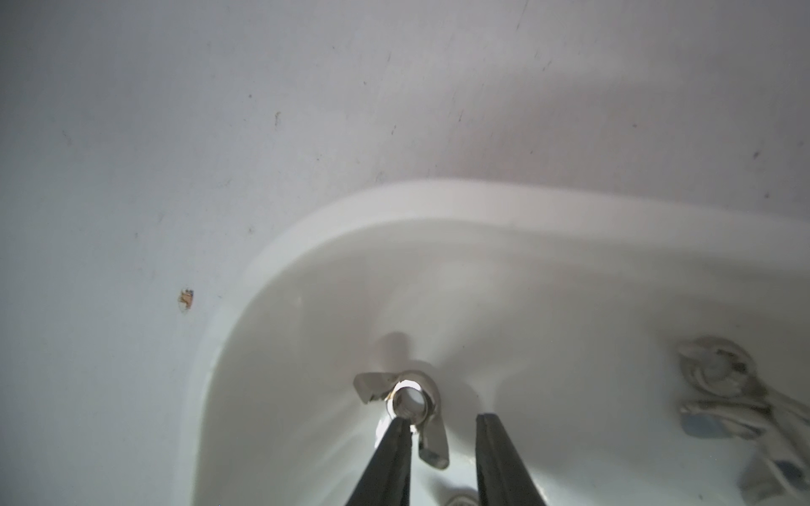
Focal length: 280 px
Ignoring sideways offset, the wing nut at (409, 401) is ahead of the fingertips along the gripper's pointing direction by 8 millimeters.
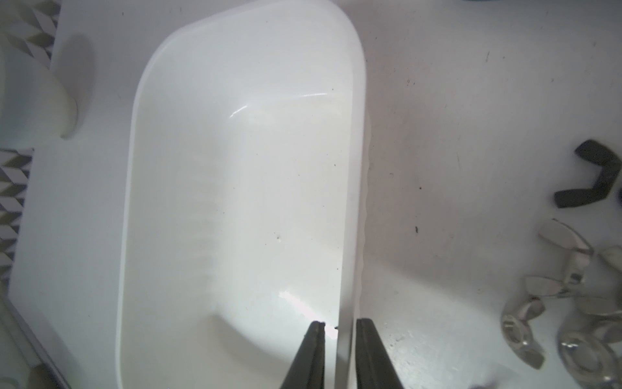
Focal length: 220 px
Ignoring sideways offset, the silver wing nuts at (569, 236) is ahead of the fingertips along the gripper's pointing direction by 29 millimeters.
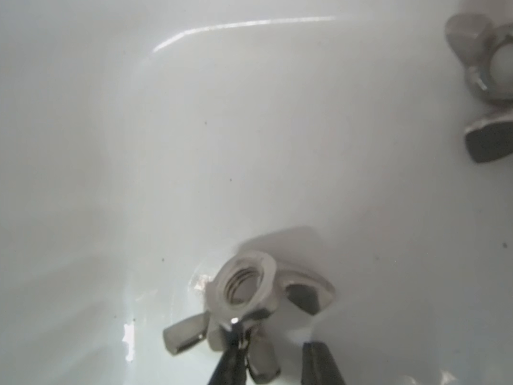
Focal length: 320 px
Ignoring sideways offset, the silver wing nut at (243, 301) is ahead of the fingertips along the gripper's pointing direction by 8 millimeters.
